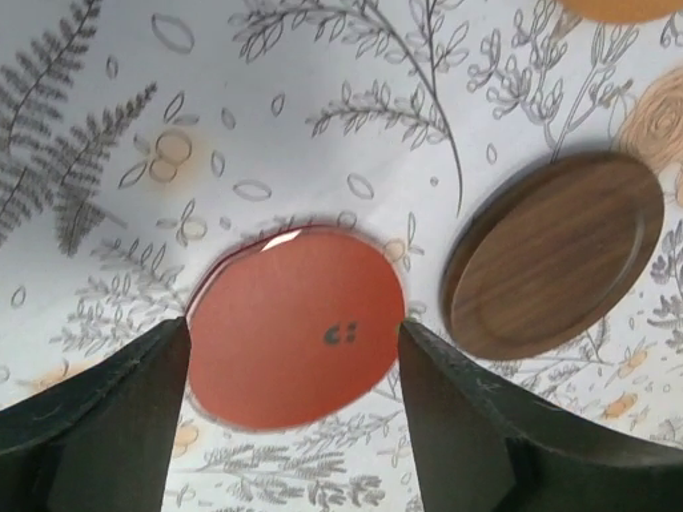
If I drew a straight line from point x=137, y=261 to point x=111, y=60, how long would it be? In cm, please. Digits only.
5
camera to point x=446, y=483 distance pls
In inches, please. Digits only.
4
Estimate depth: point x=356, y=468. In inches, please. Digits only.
10
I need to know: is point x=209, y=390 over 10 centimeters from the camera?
Yes.
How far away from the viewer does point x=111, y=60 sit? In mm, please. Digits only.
120
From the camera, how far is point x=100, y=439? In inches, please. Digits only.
3
